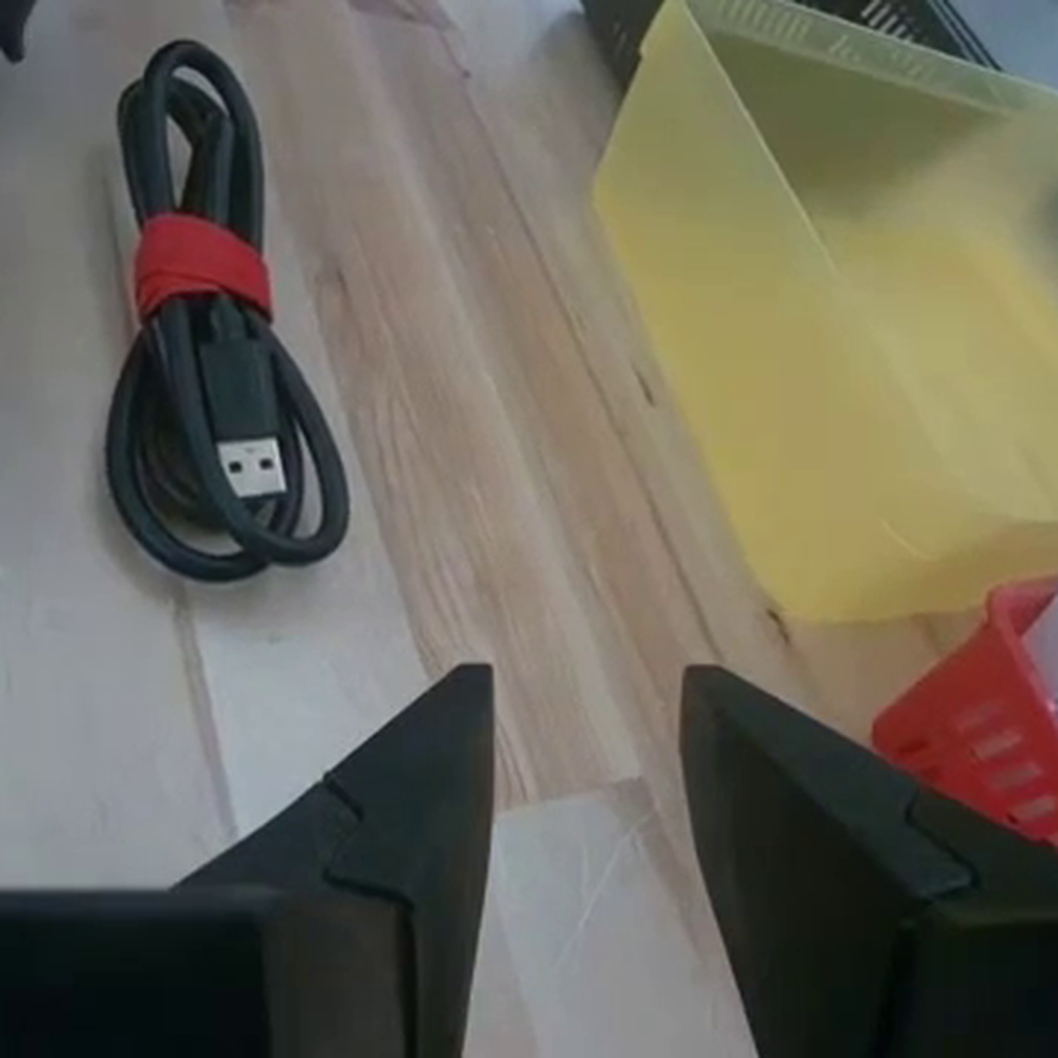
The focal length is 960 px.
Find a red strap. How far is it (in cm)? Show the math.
Pixel: (198, 260)
Opposite edges: (136, 265), (265, 265)
Span in pixels = 265 − 136 = 129 px
Physical span ≈ 2.7 cm
Depth = focal length × physical span / span in pixels = 960 × 2.7 / 129 = 20.1 cm
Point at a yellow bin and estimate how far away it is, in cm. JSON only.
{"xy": [962, 307], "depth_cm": 38.6}
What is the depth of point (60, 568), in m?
0.180
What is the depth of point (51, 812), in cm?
15.8
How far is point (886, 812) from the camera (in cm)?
7.1
